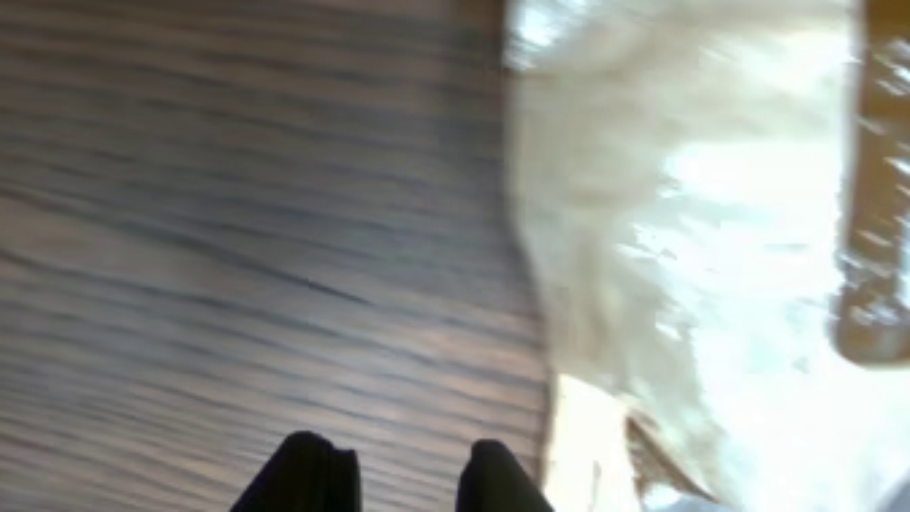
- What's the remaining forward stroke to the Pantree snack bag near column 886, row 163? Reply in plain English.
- Looking down the gripper's axis, the fingertips are behind the Pantree snack bag by 3.3 cm.
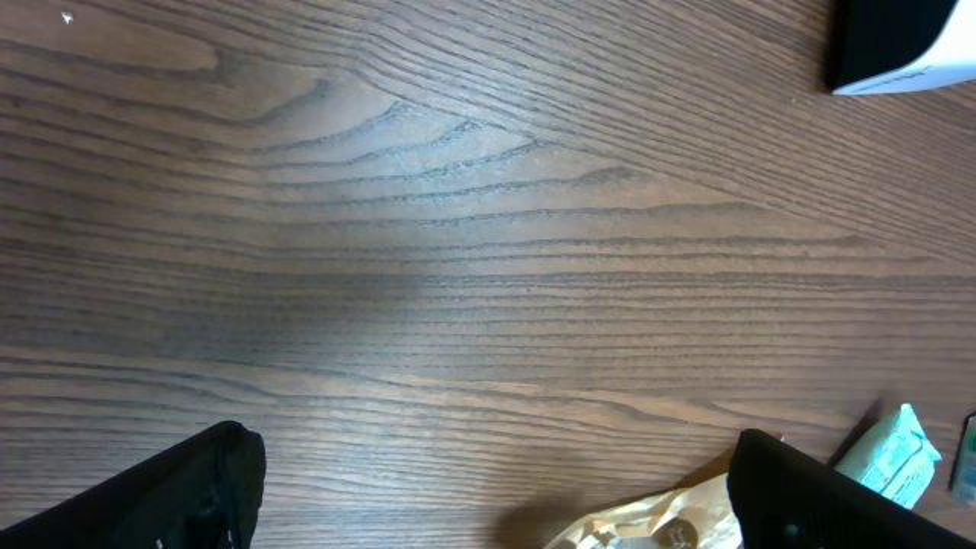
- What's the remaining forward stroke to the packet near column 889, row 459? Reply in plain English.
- Looking down the gripper's axis, the fingertips are behind the packet near column 889, row 459 by 18.2 cm.
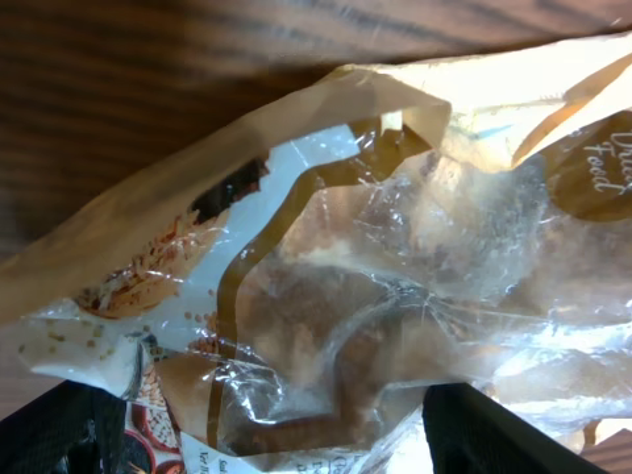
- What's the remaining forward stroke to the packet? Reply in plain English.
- Looking down the gripper's axis, the fingertips are behind the packet by 0.5 cm.
